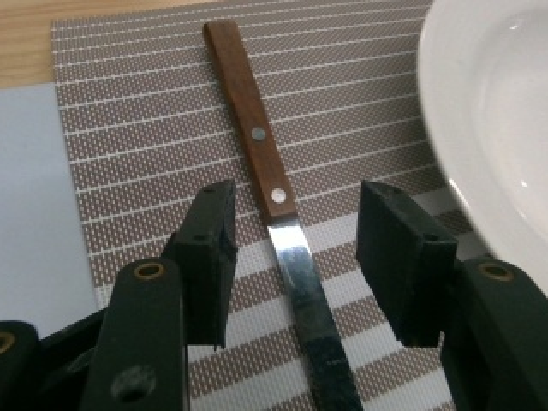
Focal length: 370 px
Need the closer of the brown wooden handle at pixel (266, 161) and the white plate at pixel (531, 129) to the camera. The brown wooden handle.
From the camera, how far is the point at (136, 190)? About 14.7cm.
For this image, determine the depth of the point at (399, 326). About 8.1cm.
